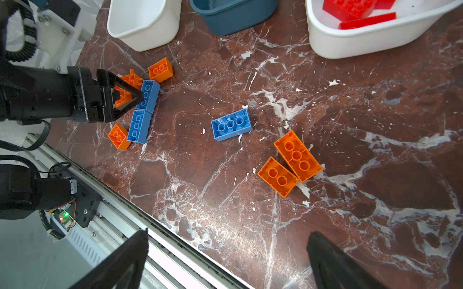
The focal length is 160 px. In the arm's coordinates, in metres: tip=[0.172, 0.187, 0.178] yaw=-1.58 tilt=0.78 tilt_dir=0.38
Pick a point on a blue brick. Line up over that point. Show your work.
Blue brick: pixel (232, 124)
Where the gripper would land: (262, 206)
Error right in the image ≈ -0.043 m
Error up in the image ≈ 0.126 m
Image right, in the arm's axes = (cos(yaw), sin(yaw)) = (cos(-1.58), sin(-1.58)) = (-0.009, -1.000)
Image up, in the arm's axes = (-sin(yaw), cos(yaw)) = (1.000, -0.009)
Move = error right × image right + error up × image up = -0.043 × (-0.009, -1.000) + 0.126 × (1.000, -0.009) = (0.126, 0.042) m
New position = tip + move = (0.172, 0.187) + (0.126, 0.042) = (0.298, 0.229) m
Length of the move = √(0.126² + 0.042²) = 0.133 m
Lined up to begin with (within 0.02 m)? 0.133 ≥ 0.02, so no
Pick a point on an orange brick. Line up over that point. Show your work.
Orange brick: pixel (274, 174)
Where the gripper would land: (262, 206)
Error right in the image ≈ 0.021 m
Error up in the image ≈ 0.044 m
Image right, in the arm's axes = (cos(yaw), sin(yaw)) = (cos(-1.58), sin(-1.58)) = (-0.009, -1.000)
Image up, in the arm's axes = (-sin(yaw), cos(yaw)) = (1.000, -0.009)
Move = error right × image right + error up × image up = 0.021 × (-0.009, -1.000) + 0.044 × (1.000, -0.009) = (0.044, -0.021) m
New position = tip + move = (0.172, 0.187) + (0.044, -0.021) = (0.216, 0.166) m
Length of the move = √(0.044² + (-0.021)²) = 0.049 m
Lined up to begin with (within 0.02 m)? 0.049 ≥ 0.02, so no
